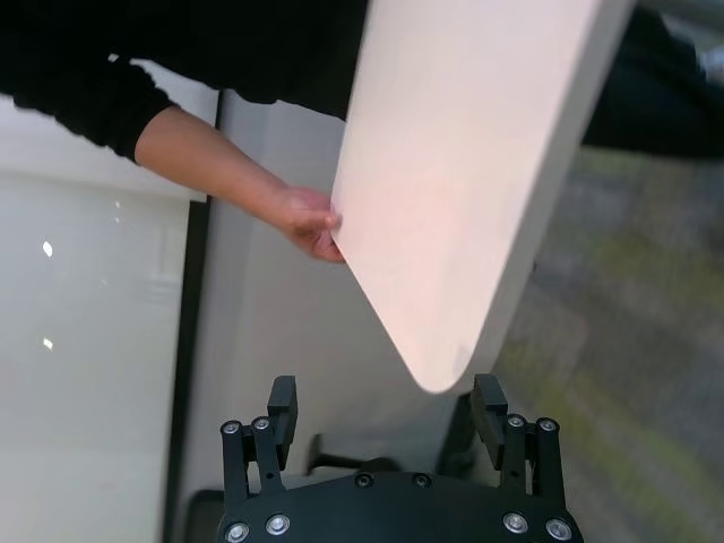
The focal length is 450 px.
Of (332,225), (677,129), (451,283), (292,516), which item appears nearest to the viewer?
(292,516)

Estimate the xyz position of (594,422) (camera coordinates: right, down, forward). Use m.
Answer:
(0.599, 0.369, 1.110)

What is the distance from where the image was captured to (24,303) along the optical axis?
122.7 centimetres

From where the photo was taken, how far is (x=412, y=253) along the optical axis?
30.6 cm

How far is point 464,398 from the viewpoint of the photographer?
166.2 centimetres

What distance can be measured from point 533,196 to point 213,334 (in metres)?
1.31

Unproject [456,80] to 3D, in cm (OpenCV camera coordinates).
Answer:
(6.2, -12.1, 27.3)

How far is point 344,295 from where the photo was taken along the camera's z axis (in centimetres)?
143.7

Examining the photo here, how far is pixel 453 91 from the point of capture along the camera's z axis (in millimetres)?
274

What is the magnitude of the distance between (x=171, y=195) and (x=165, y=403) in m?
0.68

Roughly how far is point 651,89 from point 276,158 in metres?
0.88

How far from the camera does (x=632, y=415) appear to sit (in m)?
1.01

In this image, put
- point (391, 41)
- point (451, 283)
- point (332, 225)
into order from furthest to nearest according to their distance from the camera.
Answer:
point (332, 225) > point (391, 41) > point (451, 283)

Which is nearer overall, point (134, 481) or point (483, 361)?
point (483, 361)

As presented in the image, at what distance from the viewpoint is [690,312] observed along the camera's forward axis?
0.91 meters

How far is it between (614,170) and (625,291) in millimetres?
323

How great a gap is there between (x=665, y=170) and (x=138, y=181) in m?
1.30

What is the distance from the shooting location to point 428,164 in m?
0.30

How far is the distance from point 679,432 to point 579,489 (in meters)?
0.33

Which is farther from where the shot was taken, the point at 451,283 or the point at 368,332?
the point at 368,332

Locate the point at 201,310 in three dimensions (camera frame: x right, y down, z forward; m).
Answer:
(-0.469, 0.104, 1.341)

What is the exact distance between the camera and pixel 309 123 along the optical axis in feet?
4.04
